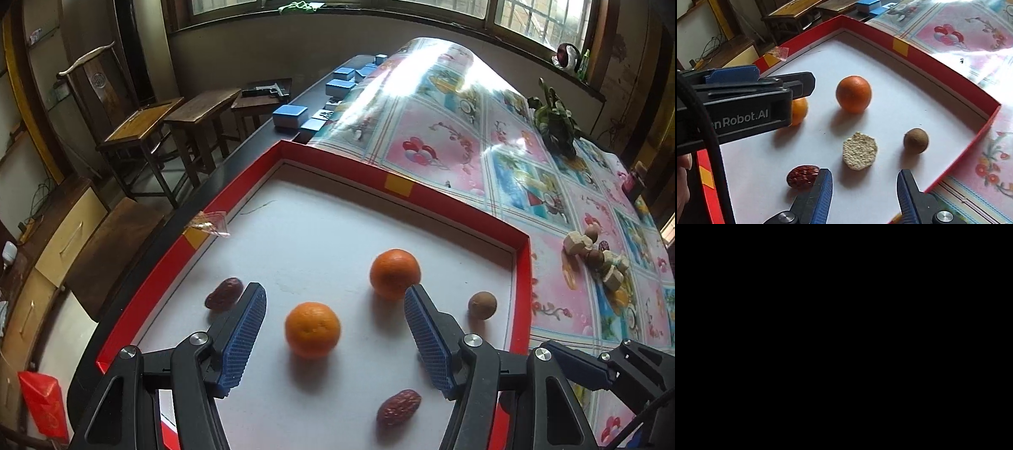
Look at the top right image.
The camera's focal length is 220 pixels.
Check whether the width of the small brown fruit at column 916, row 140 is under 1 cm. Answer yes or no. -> no
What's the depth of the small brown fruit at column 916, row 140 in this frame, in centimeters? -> Around 16.8 cm.
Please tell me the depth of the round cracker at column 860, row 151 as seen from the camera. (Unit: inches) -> I'd estimate 6.7 in.
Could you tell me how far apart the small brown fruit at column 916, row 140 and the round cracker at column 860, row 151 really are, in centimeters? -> Straight line: 4.5 cm.
